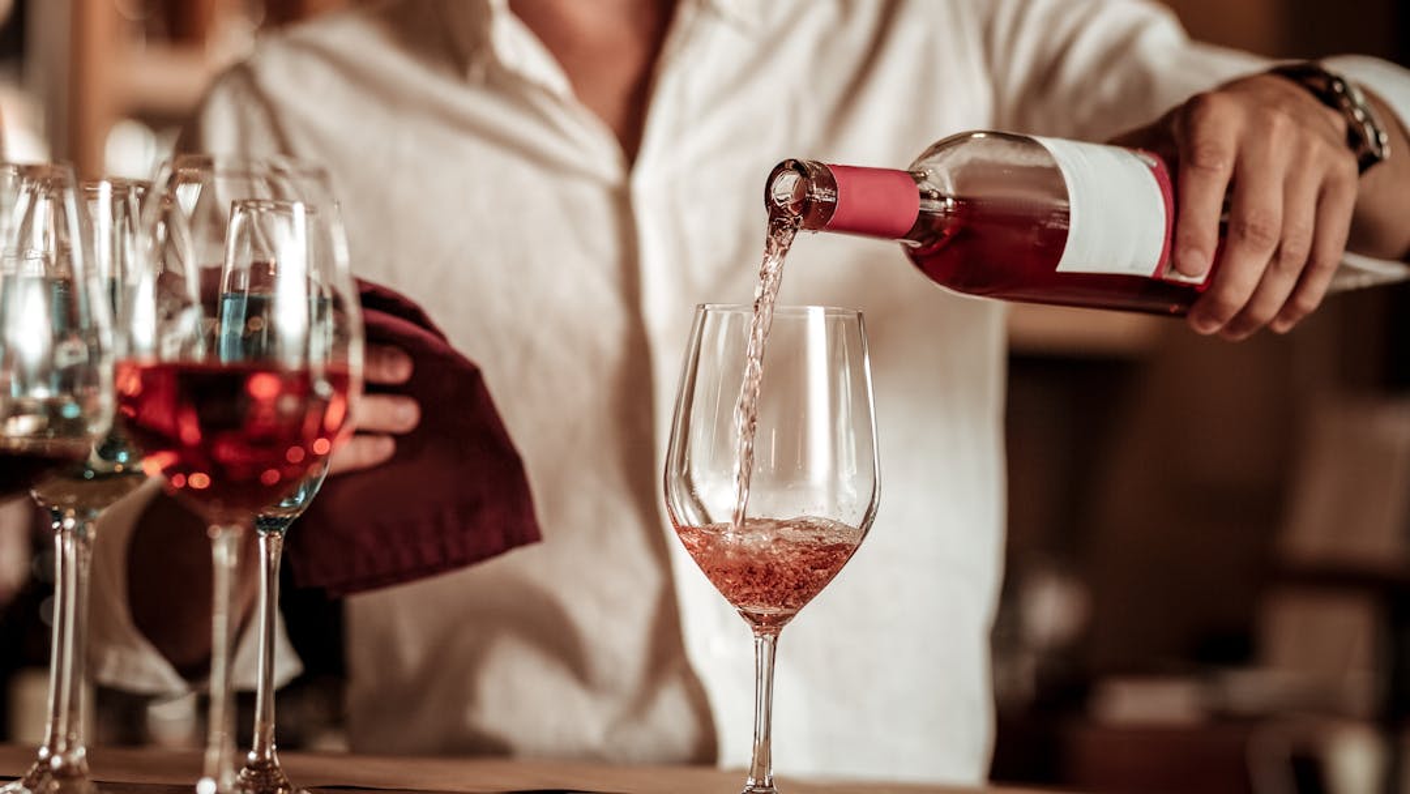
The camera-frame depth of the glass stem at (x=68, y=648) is 95.6 cm.
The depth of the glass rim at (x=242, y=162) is 94.8 cm.
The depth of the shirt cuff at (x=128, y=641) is 131.8 cm.
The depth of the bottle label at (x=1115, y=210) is 109.6 cm.
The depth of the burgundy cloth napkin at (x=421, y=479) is 114.9 cm.
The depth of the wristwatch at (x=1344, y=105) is 117.1 cm.
